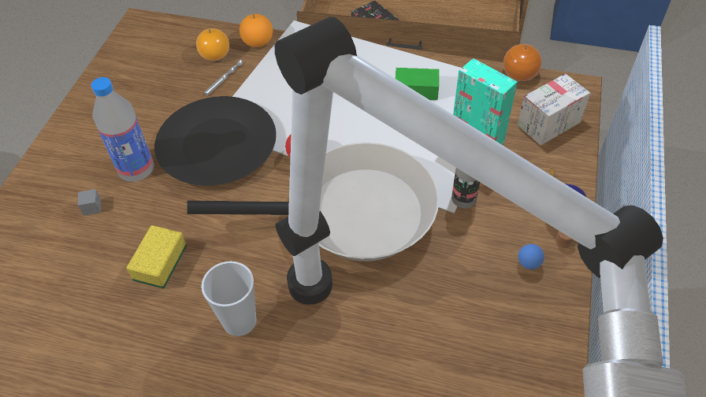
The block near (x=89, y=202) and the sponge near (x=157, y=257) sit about 18 centimeters from each other.
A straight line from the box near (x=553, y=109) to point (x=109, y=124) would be 75 centimeters long.
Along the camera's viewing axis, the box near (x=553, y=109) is 120 centimeters out.
